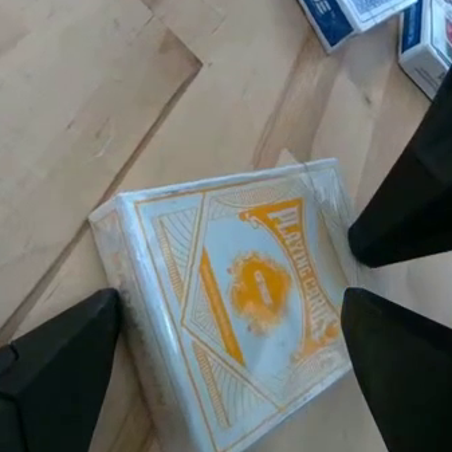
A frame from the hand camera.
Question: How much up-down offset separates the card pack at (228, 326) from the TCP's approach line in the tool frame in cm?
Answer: Down 0.2 centimeters

